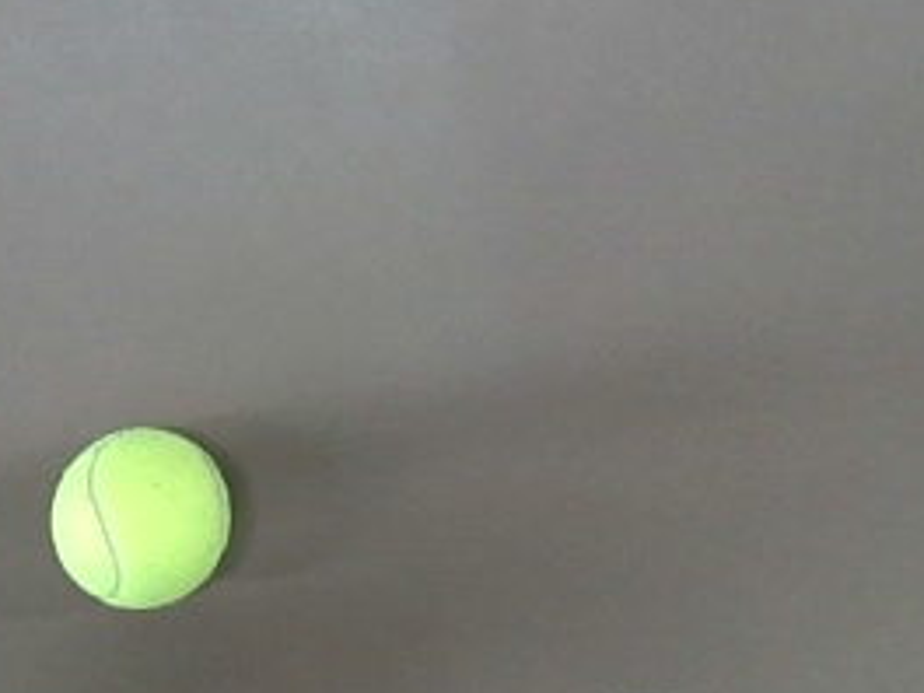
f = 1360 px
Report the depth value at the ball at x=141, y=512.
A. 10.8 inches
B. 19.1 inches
B.

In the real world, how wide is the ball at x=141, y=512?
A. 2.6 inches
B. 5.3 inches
A.

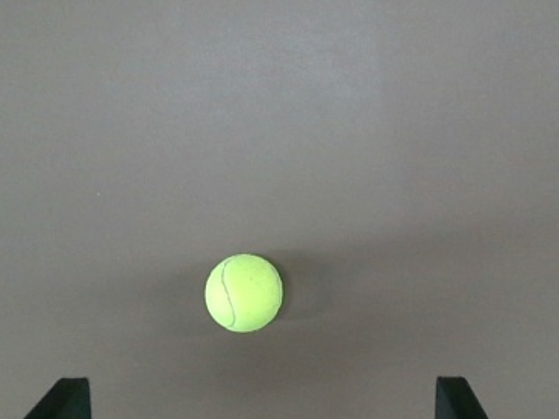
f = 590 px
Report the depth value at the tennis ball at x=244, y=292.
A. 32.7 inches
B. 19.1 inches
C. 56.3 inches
B.

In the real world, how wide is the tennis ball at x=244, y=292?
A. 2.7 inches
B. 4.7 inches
A.

